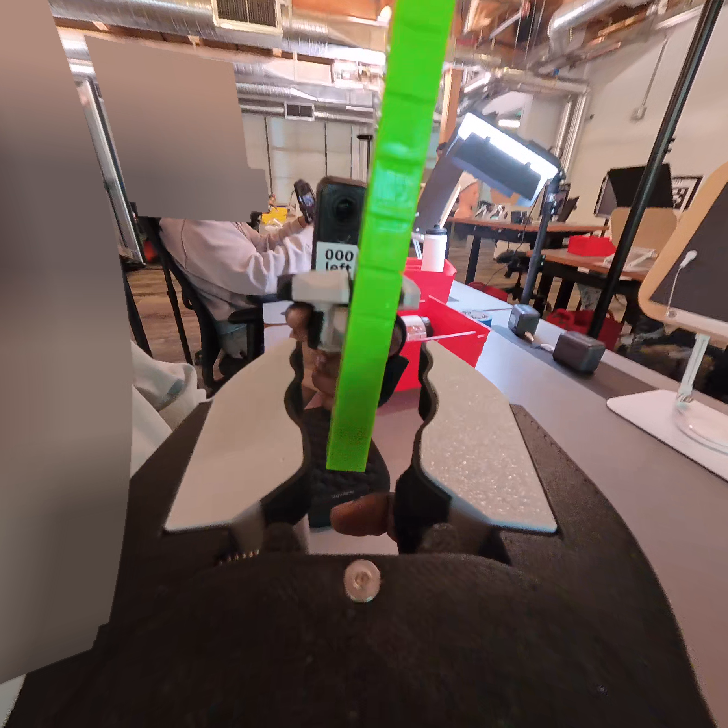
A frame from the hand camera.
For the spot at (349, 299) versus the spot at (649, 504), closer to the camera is the spot at (349, 299).
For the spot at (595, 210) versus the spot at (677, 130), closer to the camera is the spot at (595, 210).
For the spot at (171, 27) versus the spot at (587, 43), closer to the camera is the spot at (171, 27).
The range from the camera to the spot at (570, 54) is 4.2 meters.
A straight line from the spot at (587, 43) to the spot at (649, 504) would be 6.0 meters long.
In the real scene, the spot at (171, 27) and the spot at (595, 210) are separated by 4.7 meters, point to point.
